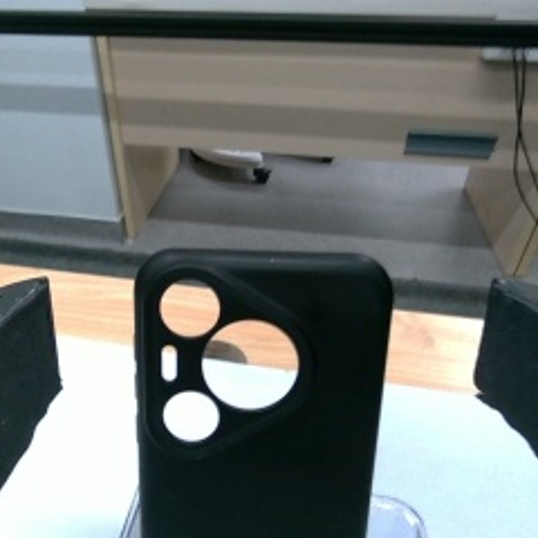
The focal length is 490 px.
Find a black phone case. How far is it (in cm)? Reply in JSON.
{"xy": [272, 478], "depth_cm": 15.7}
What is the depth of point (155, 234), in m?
1.64
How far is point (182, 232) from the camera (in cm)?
164.3
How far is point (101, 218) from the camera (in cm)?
154.7
